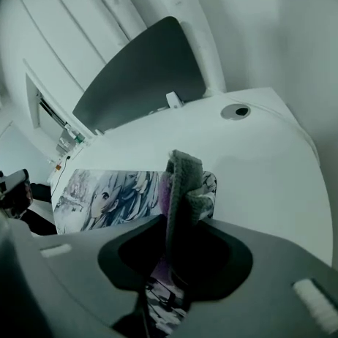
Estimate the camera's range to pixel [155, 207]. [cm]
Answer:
The depth is 17.5 cm.
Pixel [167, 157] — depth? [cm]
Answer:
The depth is 23.0 cm.
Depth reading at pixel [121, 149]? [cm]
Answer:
37.0 cm.
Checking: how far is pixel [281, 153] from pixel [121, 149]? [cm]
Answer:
About 41.8 cm, straight-line.
